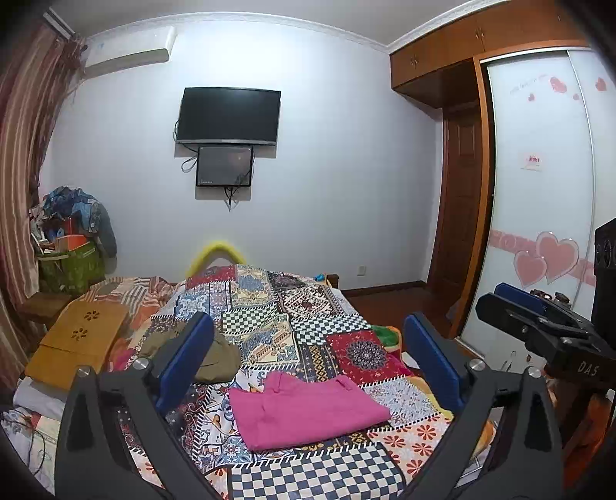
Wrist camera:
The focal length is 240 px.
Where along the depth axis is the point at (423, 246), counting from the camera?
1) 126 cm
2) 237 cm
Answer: 2
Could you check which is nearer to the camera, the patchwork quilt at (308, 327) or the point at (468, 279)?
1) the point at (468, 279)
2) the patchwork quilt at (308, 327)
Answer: 2
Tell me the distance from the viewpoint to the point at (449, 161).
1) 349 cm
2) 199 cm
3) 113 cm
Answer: 2
